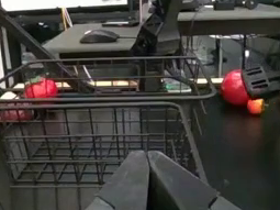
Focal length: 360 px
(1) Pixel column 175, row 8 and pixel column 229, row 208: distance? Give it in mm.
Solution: 651
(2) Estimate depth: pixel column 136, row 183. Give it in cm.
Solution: 8.2
